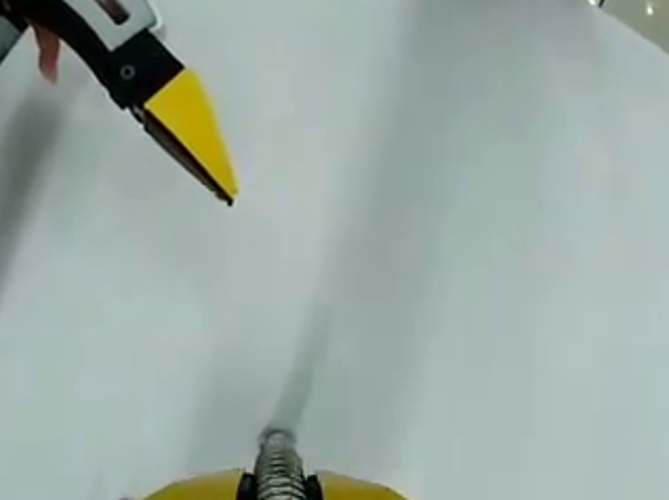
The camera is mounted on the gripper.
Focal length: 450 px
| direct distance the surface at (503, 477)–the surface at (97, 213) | 25.6 centimeters |
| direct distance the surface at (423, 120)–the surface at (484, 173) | 4.8 centimeters |
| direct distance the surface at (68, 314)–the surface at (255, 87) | 16.5 centimeters |
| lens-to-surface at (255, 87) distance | 24.9 centimeters |
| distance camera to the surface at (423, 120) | 25.9 centimeters |
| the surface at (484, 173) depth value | 25.5 centimeters |
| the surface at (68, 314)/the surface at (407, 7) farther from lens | The surface at (407, 7) |
